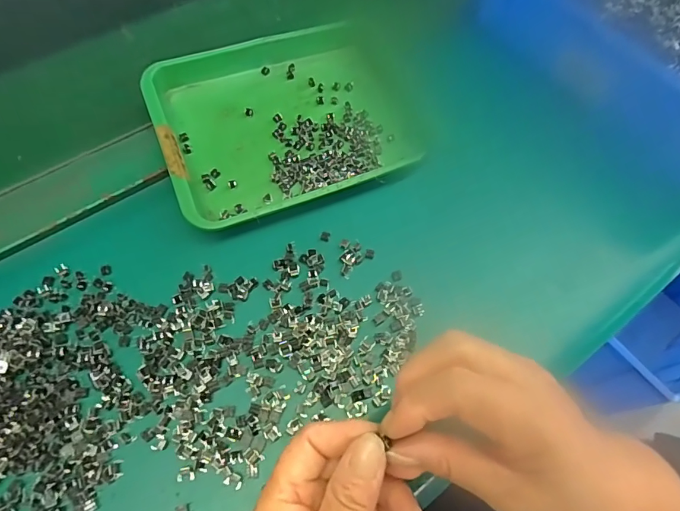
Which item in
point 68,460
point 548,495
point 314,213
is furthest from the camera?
point 314,213

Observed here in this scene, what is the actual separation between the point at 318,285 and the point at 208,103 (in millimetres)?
195

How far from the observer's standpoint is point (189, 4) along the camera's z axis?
1.544 ft

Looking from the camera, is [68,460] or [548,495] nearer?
[548,495]

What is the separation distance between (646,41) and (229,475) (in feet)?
1.674

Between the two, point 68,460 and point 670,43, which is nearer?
point 68,460

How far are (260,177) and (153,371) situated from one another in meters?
0.165

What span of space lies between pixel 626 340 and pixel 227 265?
109.2 centimetres

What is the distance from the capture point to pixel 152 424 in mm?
269

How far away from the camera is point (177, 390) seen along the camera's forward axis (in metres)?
0.278

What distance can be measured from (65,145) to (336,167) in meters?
0.234

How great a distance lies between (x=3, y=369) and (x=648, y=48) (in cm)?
58.4

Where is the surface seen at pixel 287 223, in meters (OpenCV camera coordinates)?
(-0.040, -0.025, 0.336)

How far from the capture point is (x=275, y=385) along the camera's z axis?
282 mm

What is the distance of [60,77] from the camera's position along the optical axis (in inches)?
16.21

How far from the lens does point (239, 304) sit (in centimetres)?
30.9

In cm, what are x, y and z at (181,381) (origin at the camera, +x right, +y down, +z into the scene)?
(-10.1, 8.0, 28.1)

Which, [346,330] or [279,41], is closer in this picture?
[346,330]

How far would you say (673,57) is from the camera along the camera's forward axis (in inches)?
16.11

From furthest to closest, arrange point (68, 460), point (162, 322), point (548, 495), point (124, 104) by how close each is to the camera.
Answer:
point (124, 104)
point (162, 322)
point (68, 460)
point (548, 495)

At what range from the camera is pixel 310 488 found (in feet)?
0.679

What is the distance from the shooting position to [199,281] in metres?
0.315

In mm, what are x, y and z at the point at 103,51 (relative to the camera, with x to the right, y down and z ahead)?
(-230, -198, 429)
